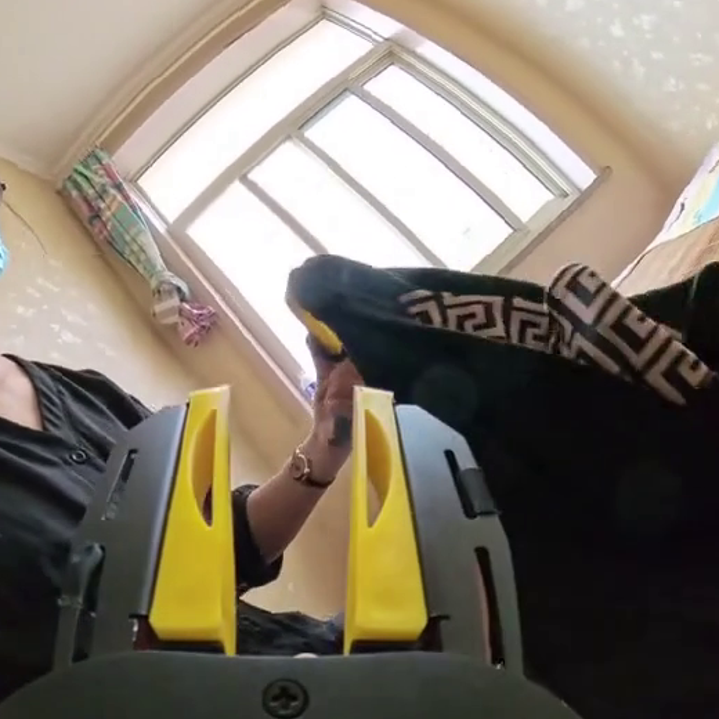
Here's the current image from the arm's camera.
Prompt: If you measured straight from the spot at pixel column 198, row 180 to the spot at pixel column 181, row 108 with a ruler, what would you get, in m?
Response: 0.511 m

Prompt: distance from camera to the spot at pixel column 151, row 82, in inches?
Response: 70.0 in

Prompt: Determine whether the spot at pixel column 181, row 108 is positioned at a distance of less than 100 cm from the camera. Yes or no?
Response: No

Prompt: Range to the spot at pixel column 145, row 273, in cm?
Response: 165.8 cm

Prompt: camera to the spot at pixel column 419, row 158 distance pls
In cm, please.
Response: 189.6 cm

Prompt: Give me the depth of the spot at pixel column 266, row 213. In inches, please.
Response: 77.2 in

